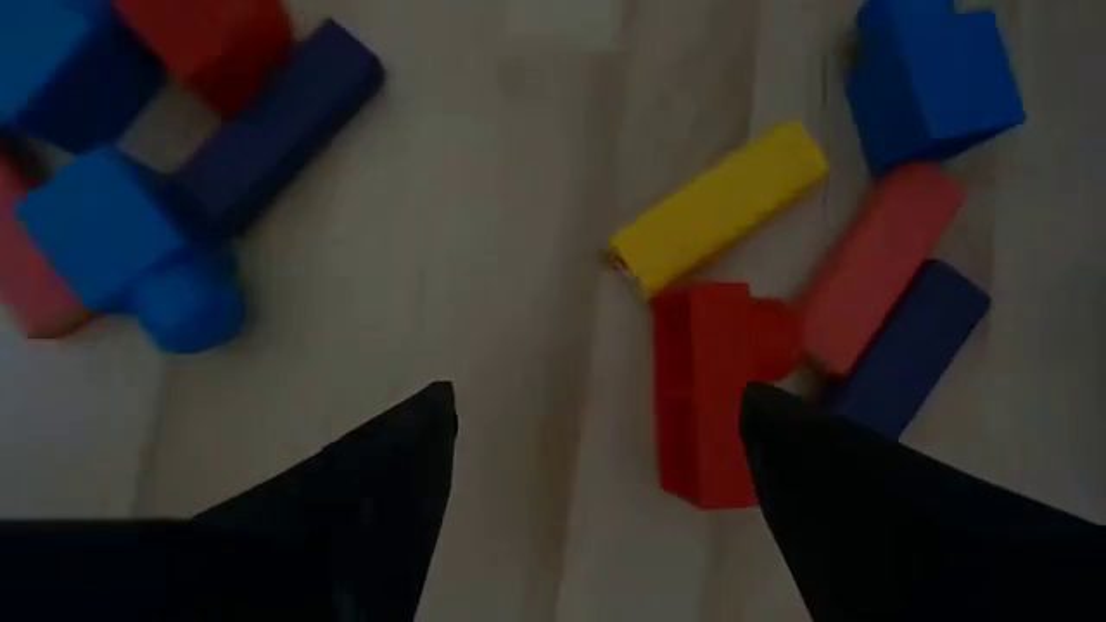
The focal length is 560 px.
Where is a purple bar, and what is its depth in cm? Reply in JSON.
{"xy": [908, 348], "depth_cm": 17.9}
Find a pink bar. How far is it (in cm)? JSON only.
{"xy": [873, 244], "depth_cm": 18.3}
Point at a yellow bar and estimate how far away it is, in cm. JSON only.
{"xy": [718, 208], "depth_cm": 18.3}
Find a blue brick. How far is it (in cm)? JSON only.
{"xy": [934, 78], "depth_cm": 17.3}
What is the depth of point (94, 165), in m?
0.16
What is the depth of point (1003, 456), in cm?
19.1
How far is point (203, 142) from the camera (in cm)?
19.2
